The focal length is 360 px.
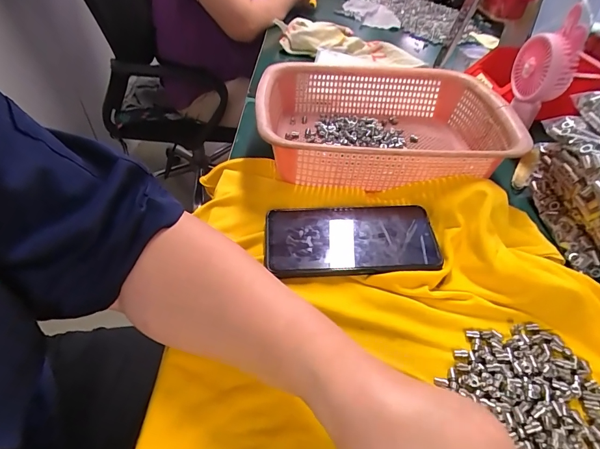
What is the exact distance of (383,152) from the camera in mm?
356

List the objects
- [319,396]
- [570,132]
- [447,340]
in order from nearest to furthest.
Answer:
[319,396]
[447,340]
[570,132]

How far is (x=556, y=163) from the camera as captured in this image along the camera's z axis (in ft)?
1.24

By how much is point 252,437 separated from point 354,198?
0.25 m

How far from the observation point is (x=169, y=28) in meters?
0.95

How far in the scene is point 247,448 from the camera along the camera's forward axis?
0.23m

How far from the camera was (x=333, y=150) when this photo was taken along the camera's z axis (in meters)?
0.36

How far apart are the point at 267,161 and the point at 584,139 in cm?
32.4

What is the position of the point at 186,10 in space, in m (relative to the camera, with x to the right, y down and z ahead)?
(-0.274, -0.517, 0.874)

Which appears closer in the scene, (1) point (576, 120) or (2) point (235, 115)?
(1) point (576, 120)

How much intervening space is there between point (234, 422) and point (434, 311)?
184 millimetres

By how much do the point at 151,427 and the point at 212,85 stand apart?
937 mm

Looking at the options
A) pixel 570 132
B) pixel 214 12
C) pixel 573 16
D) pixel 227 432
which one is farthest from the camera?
pixel 214 12

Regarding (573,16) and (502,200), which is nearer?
(502,200)

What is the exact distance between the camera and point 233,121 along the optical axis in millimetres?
1047

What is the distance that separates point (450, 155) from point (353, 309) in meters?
0.18

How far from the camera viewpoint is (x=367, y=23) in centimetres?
100.3

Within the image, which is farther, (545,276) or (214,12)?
(214,12)

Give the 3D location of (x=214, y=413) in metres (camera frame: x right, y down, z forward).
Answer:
(-0.057, 0.127, 0.243)

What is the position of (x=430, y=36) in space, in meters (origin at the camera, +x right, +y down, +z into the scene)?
(0.311, -0.448, 0.864)

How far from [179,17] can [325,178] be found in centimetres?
76.5

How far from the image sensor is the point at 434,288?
0.33 metres

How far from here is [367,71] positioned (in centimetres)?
51.2
